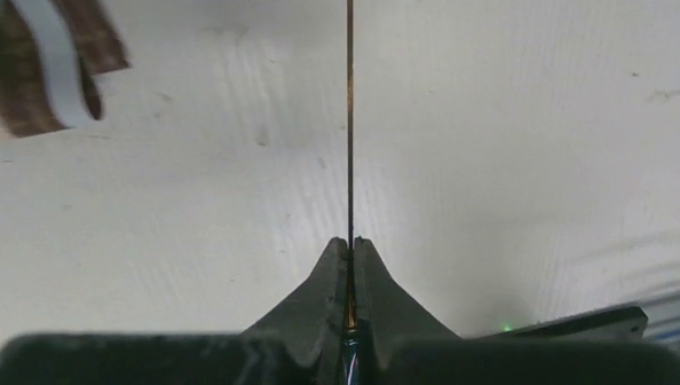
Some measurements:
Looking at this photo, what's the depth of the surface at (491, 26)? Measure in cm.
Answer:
20.3
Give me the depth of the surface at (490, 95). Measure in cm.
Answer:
22.3
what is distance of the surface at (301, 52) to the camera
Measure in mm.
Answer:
197
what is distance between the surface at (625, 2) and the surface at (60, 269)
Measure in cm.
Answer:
28.7
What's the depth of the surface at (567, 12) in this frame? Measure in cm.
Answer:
20.4
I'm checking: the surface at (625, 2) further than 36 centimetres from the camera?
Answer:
No
